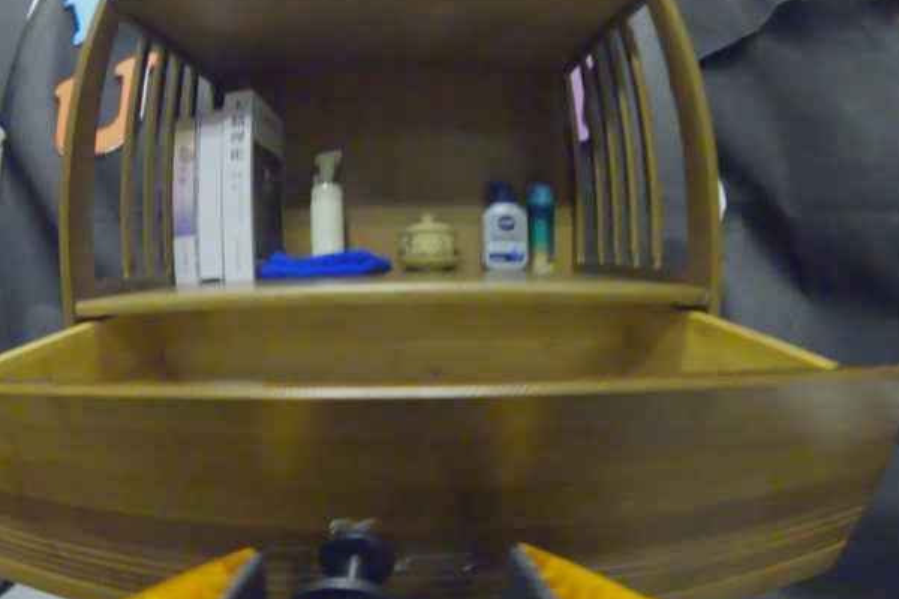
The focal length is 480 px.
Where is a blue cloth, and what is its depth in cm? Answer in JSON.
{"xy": [352, 261], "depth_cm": 53.4}
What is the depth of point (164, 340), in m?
0.38
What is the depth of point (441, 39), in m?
0.49
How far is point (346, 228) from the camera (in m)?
0.66
